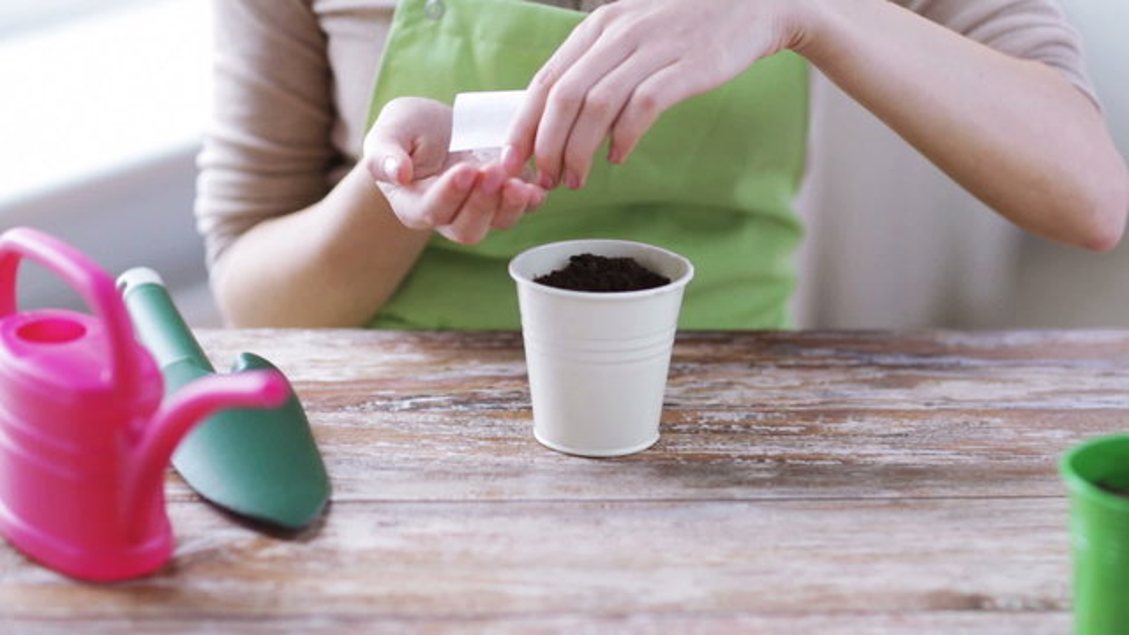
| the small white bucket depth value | 131 centimetres |
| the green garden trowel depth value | 129 centimetres |
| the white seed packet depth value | 138 centimetres |
